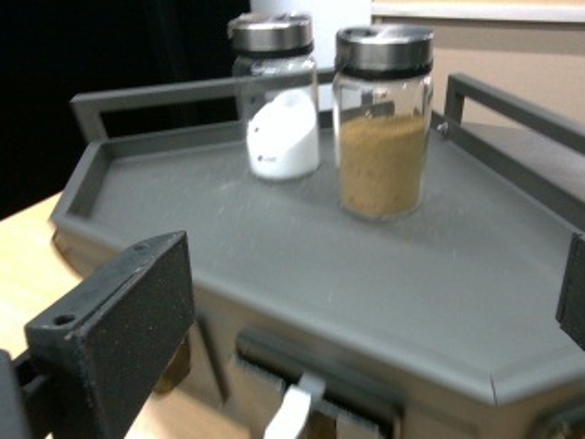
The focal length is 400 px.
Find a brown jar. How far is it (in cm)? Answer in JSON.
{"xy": [382, 128], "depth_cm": 22.8}
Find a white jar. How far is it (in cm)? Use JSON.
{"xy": [282, 101], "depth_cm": 27.1}
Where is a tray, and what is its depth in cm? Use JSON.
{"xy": [319, 255], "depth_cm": 22.5}
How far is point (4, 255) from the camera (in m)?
0.419
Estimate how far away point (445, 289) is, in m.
0.200
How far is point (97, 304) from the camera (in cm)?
6.4
